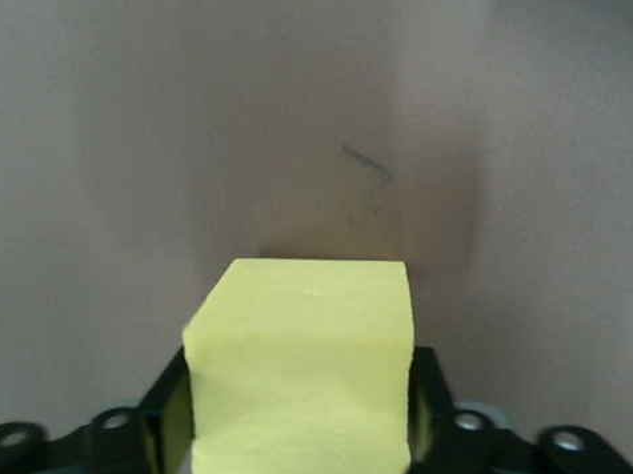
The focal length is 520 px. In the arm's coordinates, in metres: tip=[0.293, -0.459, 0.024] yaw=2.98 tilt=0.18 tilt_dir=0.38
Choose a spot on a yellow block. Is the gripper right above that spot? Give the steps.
Yellow block: at (297, 345)
Where the gripper would land: (306, 389)
Offset right in the image ≈ 0.005 m
Offset up in the image ≈ 0.029 m
Image right, in the arm's axes = (cos(yaw), sin(yaw)) = (cos(2.98), sin(2.98)) = (-0.987, 0.161)
Image up, in the arm's axes = (-sin(yaw), cos(yaw)) = (-0.161, -0.987)
Move = offset right × image right + offset up × image up = 0.005 × (-0.987, 0.161) + 0.029 × (-0.161, -0.987) = (-0.010, -0.028) m
New position = tip + move = (0.293, -0.459) + (-0.010, -0.028) = (0.283, -0.487) m
Length of the move = √((-0.010)² + (-0.028)²) = 0.030 m
Lined up (within 0.02 m)? 0.030 ≥ 0.02, so no
